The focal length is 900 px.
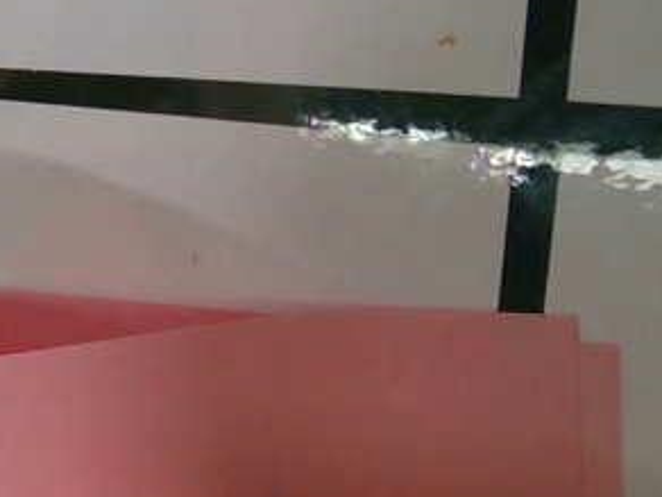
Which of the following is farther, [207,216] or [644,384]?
[207,216]

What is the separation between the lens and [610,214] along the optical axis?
0.072m

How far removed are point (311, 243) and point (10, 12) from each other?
5.2 centimetres

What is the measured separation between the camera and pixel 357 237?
0.277ft

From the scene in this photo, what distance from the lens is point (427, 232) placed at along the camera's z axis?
8.0 cm

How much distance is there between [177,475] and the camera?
9.1cm

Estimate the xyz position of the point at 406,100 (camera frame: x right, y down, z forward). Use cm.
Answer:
(0.7, -1.3, 8.0)

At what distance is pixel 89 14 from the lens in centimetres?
10.0

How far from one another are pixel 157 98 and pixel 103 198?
1.5cm

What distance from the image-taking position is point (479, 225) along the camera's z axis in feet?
0.255

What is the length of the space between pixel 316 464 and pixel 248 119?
3.4cm

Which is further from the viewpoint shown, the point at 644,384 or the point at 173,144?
the point at 173,144

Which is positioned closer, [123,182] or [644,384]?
[644,384]

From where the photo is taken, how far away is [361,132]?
0.083 m

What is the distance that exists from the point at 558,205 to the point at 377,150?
0.056 feet

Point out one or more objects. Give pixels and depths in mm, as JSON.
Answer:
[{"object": "sheet", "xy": [236, 436], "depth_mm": 88}]

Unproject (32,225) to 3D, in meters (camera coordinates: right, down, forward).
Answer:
(-0.038, -0.003, 0.110)

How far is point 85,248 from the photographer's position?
10.5 cm
